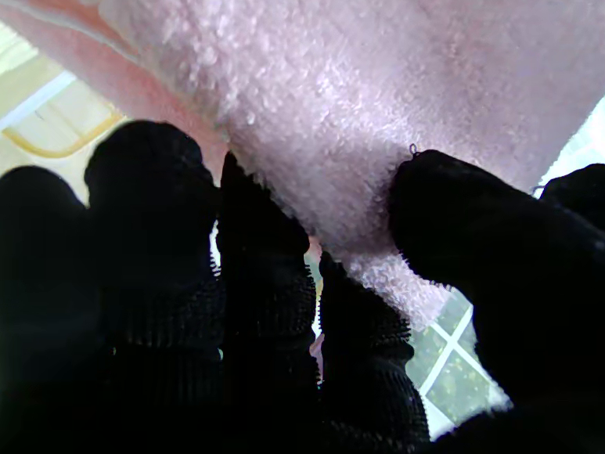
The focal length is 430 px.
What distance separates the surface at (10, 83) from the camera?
In this image, the depth of the surface at (10, 83) is roughly 40.2 cm.

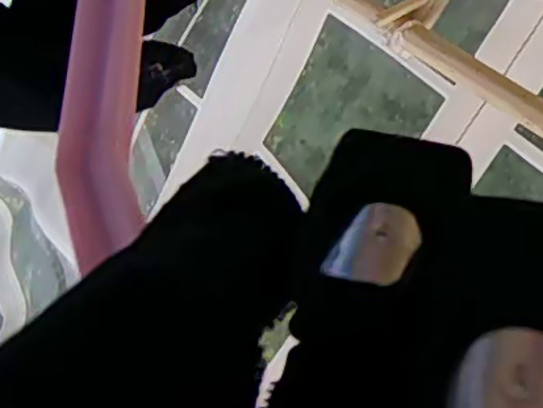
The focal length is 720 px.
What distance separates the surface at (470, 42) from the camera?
In this image, the depth of the surface at (470, 42) is roughly 63.8 cm.

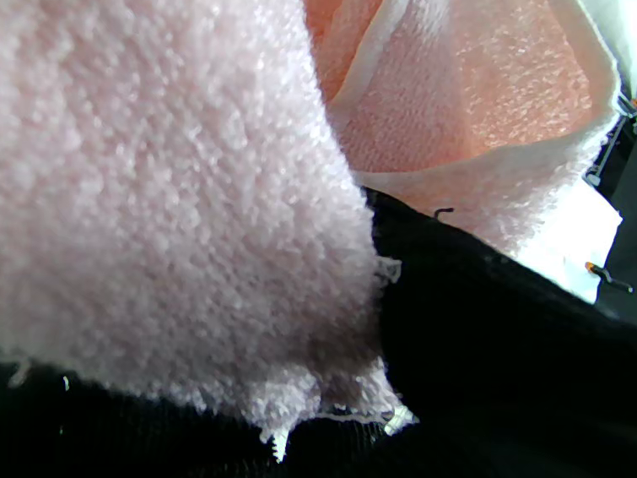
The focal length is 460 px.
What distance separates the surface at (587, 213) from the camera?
In this image, the depth of the surface at (587, 213) is roughly 119.7 cm.

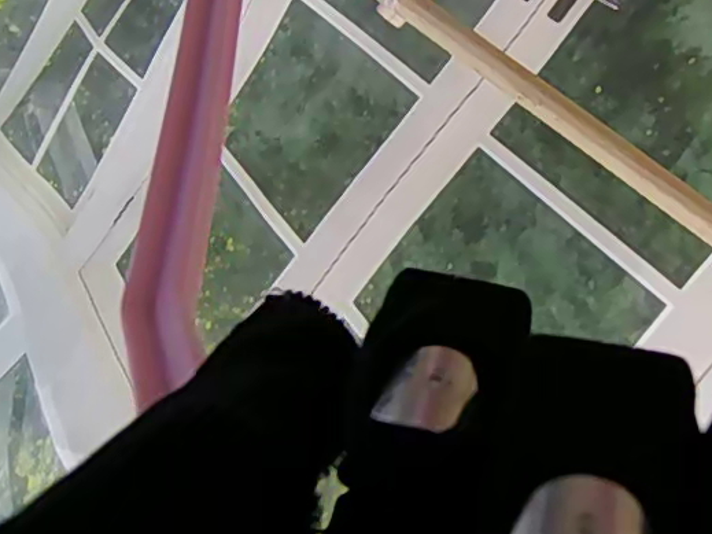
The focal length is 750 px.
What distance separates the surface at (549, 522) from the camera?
In this image, the depth of the surface at (549, 522) is roughly 8.2 cm.

